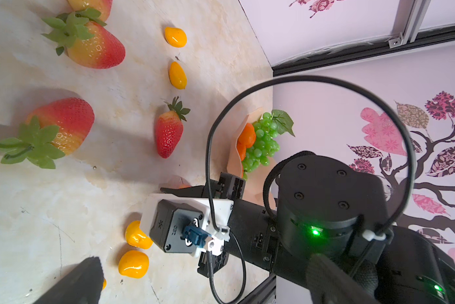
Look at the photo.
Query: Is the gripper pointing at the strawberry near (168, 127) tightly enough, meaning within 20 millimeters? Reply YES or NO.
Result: NO
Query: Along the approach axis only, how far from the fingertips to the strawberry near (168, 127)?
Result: Still 19.8 centimeters.
